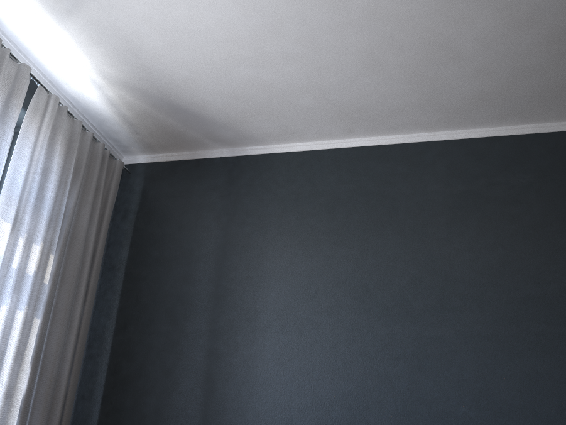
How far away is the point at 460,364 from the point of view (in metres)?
2.99

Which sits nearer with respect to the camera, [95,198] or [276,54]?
[276,54]

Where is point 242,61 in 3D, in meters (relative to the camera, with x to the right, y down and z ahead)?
(-0.23, -0.83, 3.10)

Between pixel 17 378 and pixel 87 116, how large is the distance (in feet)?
5.76

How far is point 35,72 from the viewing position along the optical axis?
3.25m

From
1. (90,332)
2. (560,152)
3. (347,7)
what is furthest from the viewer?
(90,332)

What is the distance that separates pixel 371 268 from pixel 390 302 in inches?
9.3

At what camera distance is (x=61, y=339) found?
302cm

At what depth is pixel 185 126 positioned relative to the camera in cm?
372

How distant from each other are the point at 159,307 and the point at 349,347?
4.13 ft

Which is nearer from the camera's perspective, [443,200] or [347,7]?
[347,7]

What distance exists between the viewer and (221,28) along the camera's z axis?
9.44 feet

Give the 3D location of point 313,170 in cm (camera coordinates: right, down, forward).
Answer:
(21, -28, 373)

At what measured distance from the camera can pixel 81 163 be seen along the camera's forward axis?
332 centimetres

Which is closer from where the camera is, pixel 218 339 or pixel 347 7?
pixel 347 7

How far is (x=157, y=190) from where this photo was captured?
397 centimetres

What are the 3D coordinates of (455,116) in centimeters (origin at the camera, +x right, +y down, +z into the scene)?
(106, -59, 344)

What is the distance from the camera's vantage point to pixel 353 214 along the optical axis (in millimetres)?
3525

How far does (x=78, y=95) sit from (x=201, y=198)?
40.1 inches

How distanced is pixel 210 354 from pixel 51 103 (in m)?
1.70

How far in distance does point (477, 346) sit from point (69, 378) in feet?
7.45

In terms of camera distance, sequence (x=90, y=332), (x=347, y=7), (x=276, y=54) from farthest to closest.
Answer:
(x=90, y=332) → (x=276, y=54) → (x=347, y=7)

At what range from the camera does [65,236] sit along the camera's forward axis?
3.10 metres
